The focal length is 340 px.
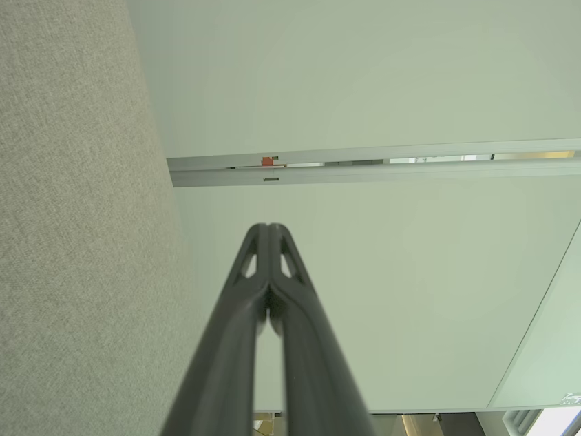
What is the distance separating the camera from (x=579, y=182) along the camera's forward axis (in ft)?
2.570

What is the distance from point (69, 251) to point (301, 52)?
22.24 inches

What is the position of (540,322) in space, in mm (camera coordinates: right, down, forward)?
(699, 295, 995)

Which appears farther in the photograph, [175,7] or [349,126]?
[349,126]

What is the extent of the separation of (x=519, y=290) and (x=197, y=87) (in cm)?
95.8

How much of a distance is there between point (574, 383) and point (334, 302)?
0.894m

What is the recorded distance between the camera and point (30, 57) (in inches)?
7.05

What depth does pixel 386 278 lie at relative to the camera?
92.4cm

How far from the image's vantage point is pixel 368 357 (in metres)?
1.100

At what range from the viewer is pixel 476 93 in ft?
2.235

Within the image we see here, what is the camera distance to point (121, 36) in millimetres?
294

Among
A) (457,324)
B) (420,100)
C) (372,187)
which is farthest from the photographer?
(457,324)

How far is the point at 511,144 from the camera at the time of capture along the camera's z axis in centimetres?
73.0

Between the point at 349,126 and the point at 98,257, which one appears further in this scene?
the point at 349,126

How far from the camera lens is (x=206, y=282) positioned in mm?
923

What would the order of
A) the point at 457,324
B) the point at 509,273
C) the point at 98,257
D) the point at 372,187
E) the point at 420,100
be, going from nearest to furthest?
the point at 98,257 < the point at 420,100 < the point at 372,187 < the point at 509,273 < the point at 457,324

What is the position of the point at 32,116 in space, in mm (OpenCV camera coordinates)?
(-151, -60, 180)

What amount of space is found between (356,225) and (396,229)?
97mm

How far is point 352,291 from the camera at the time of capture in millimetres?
949

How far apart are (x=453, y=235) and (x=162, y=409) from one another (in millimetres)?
750

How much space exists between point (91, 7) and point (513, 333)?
48.58 inches

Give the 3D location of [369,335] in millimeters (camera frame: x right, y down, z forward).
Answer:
(236, 355, 1042)

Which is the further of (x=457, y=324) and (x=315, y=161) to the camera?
(x=457, y=324)
